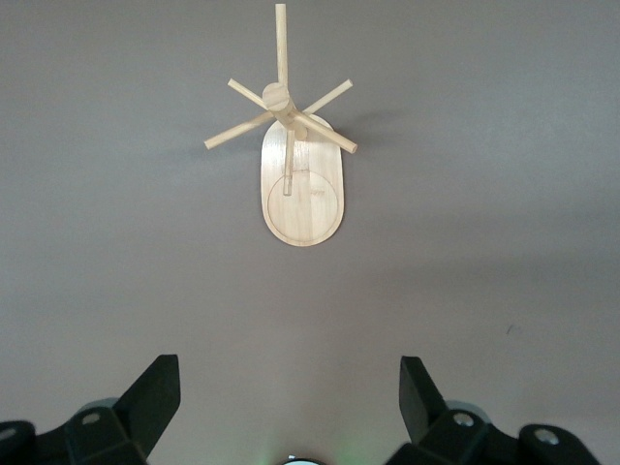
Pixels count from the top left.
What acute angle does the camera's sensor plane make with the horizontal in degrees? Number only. 10
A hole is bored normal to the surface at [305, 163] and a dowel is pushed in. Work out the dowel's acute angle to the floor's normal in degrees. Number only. 1
